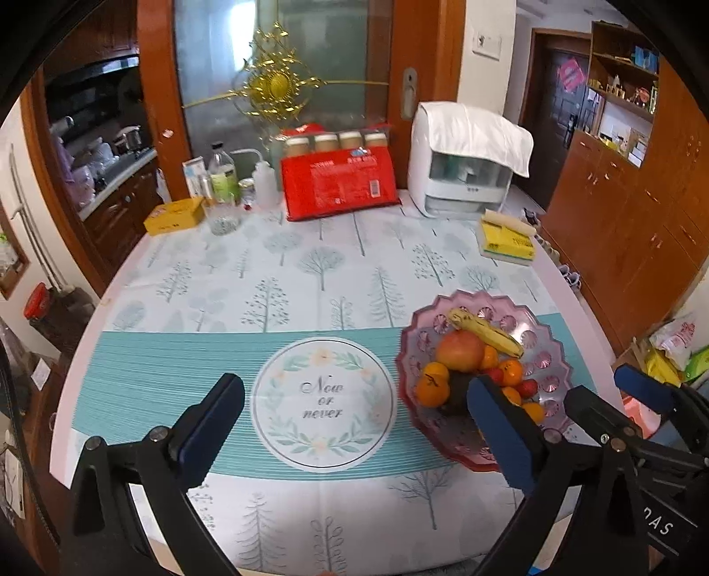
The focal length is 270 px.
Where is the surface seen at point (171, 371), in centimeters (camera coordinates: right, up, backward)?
(-29.7, -11.6, -36.4)

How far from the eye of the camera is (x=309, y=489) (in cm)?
27.1

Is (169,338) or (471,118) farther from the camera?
(471,118)

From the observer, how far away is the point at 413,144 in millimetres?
600

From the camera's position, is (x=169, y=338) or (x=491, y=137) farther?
(x=491, y=137)

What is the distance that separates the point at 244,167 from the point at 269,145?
0.340 feet

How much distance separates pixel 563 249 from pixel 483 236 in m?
1.827

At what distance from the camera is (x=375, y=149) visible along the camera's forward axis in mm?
594

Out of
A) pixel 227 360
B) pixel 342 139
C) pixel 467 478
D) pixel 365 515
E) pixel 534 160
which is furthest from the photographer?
pixel 534 160

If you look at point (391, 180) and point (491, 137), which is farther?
point (391, 180)

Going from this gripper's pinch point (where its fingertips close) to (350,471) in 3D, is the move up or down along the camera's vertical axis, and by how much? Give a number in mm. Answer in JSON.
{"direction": "down", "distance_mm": 177}

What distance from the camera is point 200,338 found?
41.0cm

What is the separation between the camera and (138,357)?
37.2cm

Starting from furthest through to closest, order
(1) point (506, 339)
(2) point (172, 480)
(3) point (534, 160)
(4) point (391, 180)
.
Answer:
(3) point (534, 160) > (4) point (391, 180) > (1) point (506, 339) > (2) point (172, 480)

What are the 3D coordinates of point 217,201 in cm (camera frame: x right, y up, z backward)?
(-33.5, 24.5, -58.4)

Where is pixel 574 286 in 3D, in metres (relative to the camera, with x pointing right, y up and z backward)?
(1.594, 0.102, -1.475)

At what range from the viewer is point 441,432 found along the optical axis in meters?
0.281

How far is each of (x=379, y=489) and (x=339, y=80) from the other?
87.6cm

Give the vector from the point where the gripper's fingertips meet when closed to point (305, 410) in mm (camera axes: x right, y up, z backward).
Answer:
(-64, -114, -211)

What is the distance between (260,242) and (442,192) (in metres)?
0.439

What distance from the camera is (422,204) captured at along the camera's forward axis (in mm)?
634

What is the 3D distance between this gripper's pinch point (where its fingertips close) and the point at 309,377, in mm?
265

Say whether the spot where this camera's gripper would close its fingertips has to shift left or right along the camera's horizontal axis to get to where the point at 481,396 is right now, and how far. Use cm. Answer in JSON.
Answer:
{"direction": "right", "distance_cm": 5.1}

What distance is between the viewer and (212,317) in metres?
0.440

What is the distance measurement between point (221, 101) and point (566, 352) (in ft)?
3.379

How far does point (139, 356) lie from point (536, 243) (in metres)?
0.964

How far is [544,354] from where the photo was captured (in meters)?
0.343
